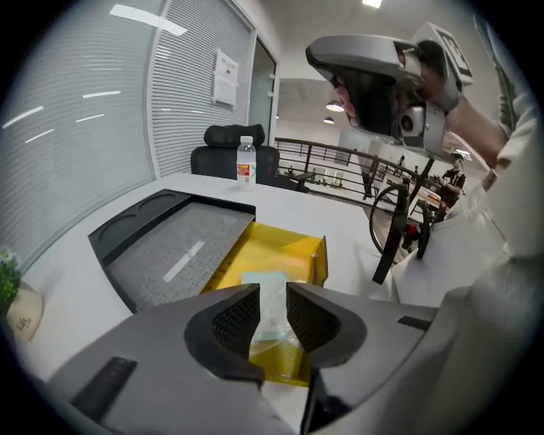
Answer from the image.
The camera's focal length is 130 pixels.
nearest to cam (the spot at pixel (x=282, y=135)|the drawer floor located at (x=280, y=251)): The drawer floor located at (x=280, y=251)
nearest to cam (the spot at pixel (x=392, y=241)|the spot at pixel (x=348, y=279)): The spot at pixel (x=392, y=241)
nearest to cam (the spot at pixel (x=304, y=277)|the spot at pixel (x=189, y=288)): The spot at pixel (x=189, y=288)
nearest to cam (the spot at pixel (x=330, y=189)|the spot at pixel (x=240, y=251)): The spot at pixel (x=240, y=251)
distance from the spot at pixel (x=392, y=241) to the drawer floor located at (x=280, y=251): 19.3cm
